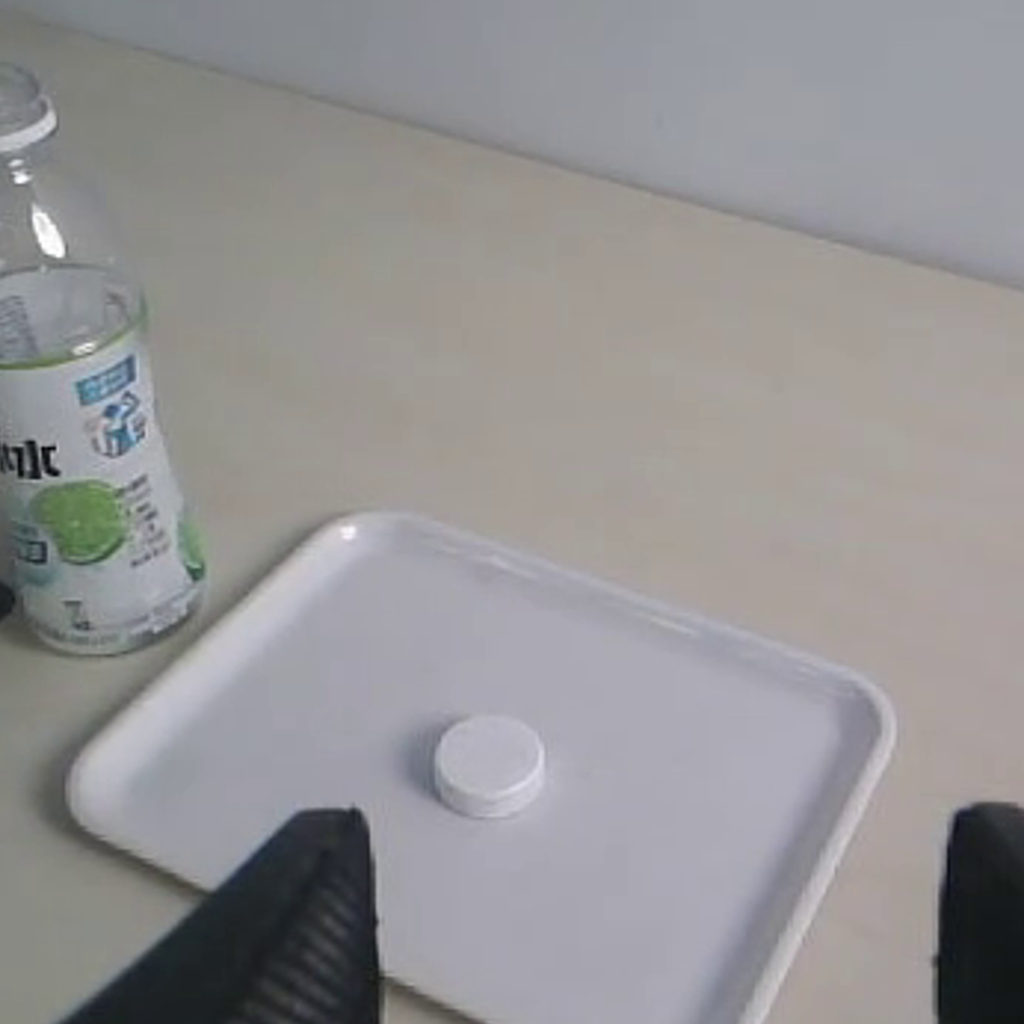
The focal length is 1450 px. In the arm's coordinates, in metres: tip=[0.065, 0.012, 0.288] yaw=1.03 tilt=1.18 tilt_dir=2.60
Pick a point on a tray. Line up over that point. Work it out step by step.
Tray: at (714, 862)
Spot straight below the gripper: below the picture
Offset right in the picture ≈ 0.028 m
Offset up in the picture ≈ 0.229 m
Picture right, in the arm's axes = (cos(yaw), sin(yaw)) = (cos(1.03), sin(1.03)) = (0.515, 0.857)
Picture up, in the arm's axes = (-sin(yaw), cos(yaw)) = (-0.857, 0.515)
Move = offset right × picture right + offset up × picture up = 0.028 × (0.515, 0.857) + 0.229 × (-0.857, 0.515) = (-0.182, 0.142) m
Target = tip + move = (0.065, 0.012) + (-0.182, 0.142) = (-0.117, 0.154) m
Distance to move = √((-0.182)² + 0.142²) = 0.231 m
Lined up to begin with (within 0.02 m)? 0.231 ≥ 0.02, so no
